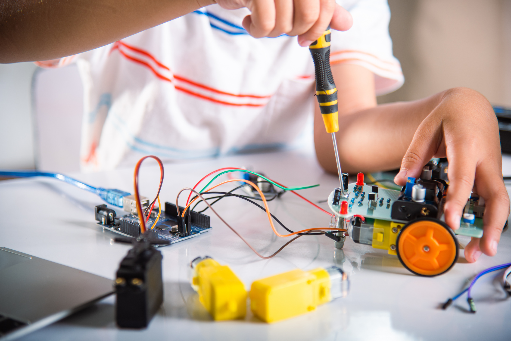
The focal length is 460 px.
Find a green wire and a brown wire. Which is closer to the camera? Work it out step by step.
Green wire: pixel (261, 176), depth ≈ 35.6 cm
Brown wire: pixel (233, 229), depth ≈ 31.2 cm
Comparison: 31.2 < 35.6
Closer to the camera: brown wire
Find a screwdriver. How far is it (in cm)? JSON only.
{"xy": [327, 92], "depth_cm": 31.3}
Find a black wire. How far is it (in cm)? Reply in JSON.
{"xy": [261, 208], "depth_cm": 34.9}
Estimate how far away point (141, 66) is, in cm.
49.9
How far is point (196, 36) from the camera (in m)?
0.49
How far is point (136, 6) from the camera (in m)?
0.33
